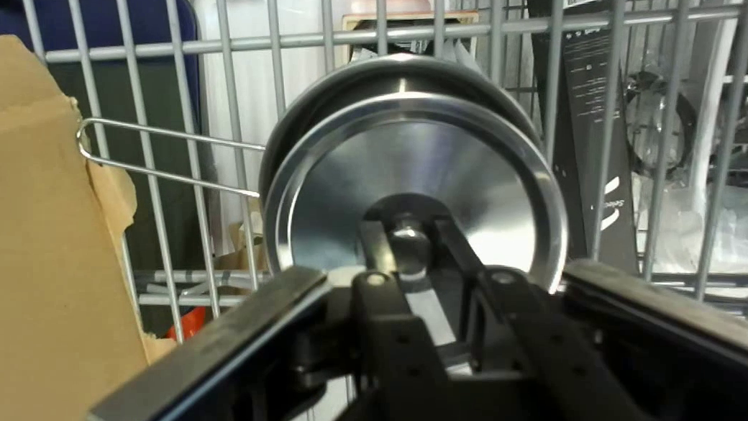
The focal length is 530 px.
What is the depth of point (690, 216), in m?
0.656
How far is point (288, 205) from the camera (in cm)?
18.3
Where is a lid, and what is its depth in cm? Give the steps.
Location: (421, 144)
Edges: (275, 177), (560, 194)
Size in the image = √((560 − 275)² + (194 − 177)²) = 286 px
True size ≈ 9.5 cm
Depth = focal length × true size ÷ size in the image = 530 × 9.5 ÷ 286 = 17.6 cm
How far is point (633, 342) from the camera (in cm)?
10.8
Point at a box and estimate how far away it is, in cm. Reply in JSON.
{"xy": [2, 340], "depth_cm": 19.6}
